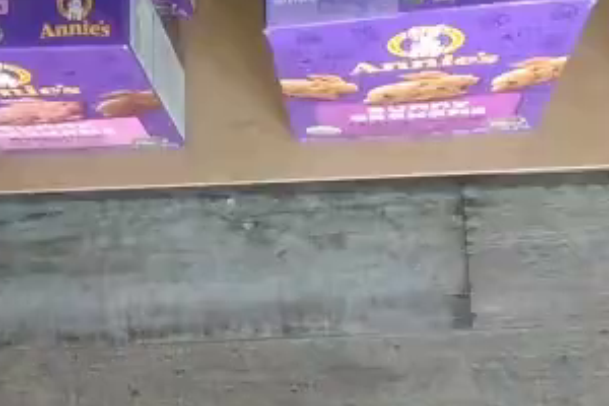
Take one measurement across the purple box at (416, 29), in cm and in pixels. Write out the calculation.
True size ≈ 13.6 cm
Endpoints: (271, 44), (589, 13)
Size in the image = √((589 − 271)² + (44 − 13)²) = 320 px
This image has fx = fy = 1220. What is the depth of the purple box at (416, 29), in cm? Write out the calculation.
Depth = focal length × true size / size in the image = 1220 × 13.6 / 320 = 51.9 cm
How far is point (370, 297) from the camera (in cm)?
76.7
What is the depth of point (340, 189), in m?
0.782
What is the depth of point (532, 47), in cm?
56.1
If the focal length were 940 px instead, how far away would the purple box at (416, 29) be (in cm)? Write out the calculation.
Depth = focal length × true size / size in the image = 940 × 13.6 / 320 = 40.0 cm
